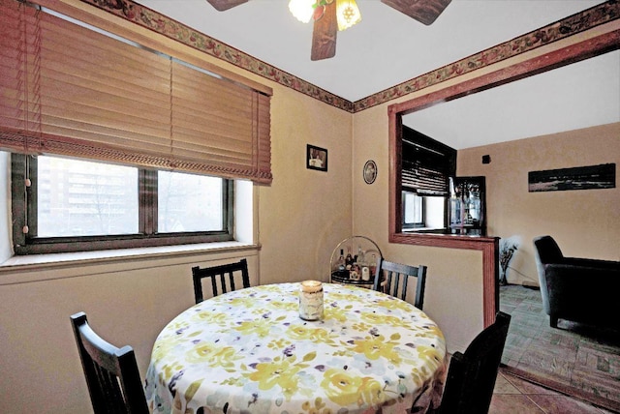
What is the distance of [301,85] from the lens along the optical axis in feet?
8.66

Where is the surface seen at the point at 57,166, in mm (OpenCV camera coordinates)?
(-1496, -238, 1618)

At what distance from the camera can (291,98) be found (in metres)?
2.56

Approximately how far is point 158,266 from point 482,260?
94.4 inches

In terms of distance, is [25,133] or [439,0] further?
[25,133]

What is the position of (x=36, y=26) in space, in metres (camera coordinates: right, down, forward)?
(-1.40, -0.92, 1.39)

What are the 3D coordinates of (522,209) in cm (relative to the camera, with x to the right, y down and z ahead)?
(369, 4, 473)

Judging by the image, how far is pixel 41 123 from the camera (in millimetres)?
1396

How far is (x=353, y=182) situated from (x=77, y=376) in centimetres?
274

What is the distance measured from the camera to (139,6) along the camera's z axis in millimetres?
1703

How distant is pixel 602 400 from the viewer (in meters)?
1.76

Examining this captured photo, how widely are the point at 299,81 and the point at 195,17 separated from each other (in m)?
1.04

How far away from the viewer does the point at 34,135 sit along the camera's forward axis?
4.51 feet

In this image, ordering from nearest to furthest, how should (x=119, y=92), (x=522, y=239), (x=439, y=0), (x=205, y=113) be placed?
(x=439, y=0) < (x=119, y=92) < (x=205, y=113) < (x=522, y=239)

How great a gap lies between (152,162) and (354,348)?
1.62 m

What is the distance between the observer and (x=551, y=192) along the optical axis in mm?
4438

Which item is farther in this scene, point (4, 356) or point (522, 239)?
point (522, 239)

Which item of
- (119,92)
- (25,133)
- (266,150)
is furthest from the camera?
(266,150)

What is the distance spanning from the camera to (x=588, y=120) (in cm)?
392

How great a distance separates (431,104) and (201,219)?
2.33 meters

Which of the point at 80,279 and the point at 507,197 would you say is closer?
the point at 80,279

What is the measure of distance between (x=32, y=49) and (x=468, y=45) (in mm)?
2775

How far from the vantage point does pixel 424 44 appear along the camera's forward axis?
6.89 ft
